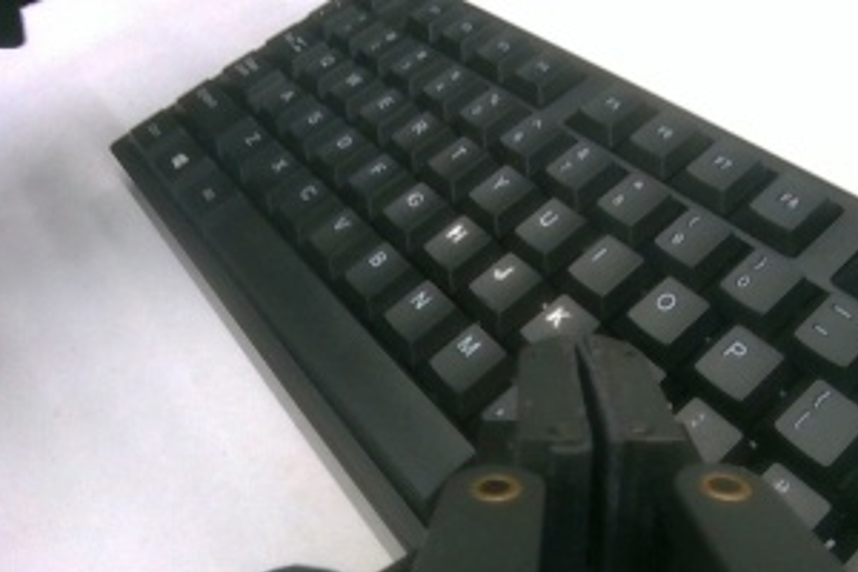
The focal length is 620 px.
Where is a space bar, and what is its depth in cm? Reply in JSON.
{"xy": [416, 447], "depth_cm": 13.0}
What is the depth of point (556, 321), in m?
0.138
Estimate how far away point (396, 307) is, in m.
0.149
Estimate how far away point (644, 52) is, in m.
0.219
